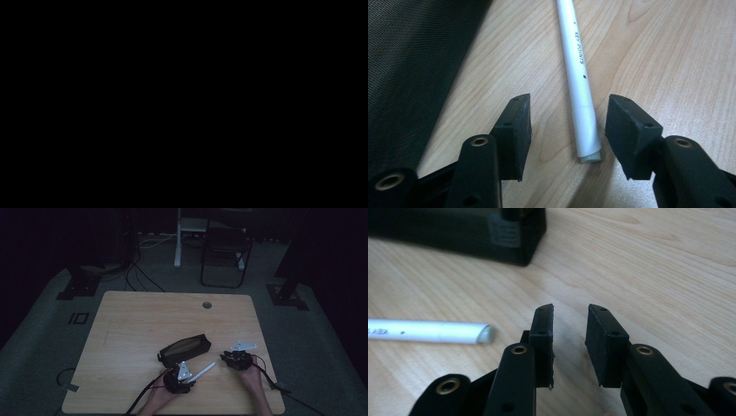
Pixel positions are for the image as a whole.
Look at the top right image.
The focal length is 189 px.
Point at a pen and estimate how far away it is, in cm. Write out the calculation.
Pixel: (580, 87)
Endpoints: (568, 82), (588, 79)
Size in the image = sqrt((588 - 568)^2 + (82 - 79)^2) = 20 px
Real size ≈ 1.2 cm
Distance = focal length * real size / size in the image = 189 * 1.2 / 20 = 11.3 cm
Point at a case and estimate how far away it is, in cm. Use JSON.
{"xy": [410, 65], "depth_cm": 9.2}
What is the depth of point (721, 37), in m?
0.141
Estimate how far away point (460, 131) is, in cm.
11.0
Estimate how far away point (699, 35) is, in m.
0.142
